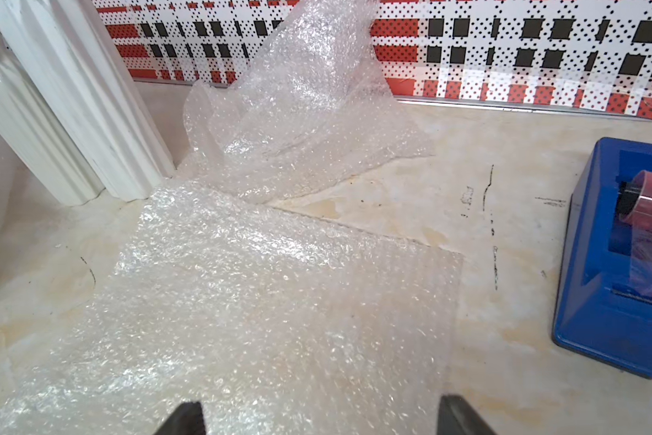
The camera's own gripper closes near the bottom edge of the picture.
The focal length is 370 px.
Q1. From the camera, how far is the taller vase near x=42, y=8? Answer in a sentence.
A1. It's about 302 mm away.

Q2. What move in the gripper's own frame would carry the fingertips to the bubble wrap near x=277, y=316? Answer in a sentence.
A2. Move 35 mm left, 120 mm down and 185 mm forward.

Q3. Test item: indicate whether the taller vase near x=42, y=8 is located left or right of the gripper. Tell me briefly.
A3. Easy: left.

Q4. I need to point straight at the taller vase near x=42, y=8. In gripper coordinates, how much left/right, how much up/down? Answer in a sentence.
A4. The alignment correction needed for the taller vase near x=42, y=8 in the tool frame is 227 mm left and 97 mm up.

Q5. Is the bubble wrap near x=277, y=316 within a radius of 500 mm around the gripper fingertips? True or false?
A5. True.

